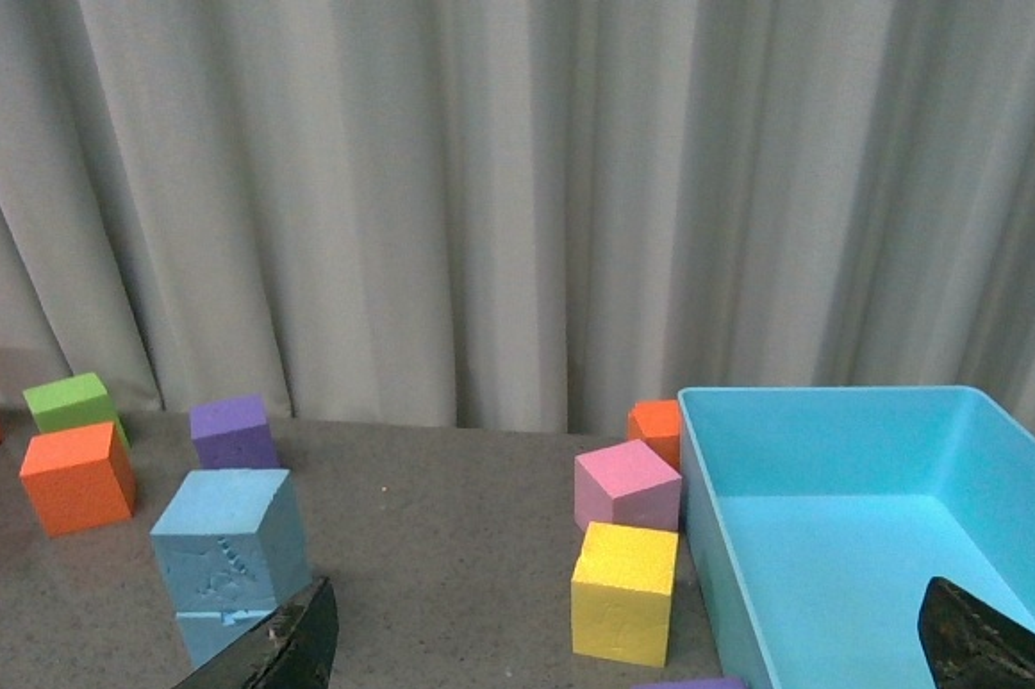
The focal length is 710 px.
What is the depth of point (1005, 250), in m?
0.595
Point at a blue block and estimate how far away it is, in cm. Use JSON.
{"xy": [227, 536], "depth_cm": 37.5}
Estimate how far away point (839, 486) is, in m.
0.595
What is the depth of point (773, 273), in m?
0.647
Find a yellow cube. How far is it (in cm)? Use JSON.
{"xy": [623, 570], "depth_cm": 42.6}
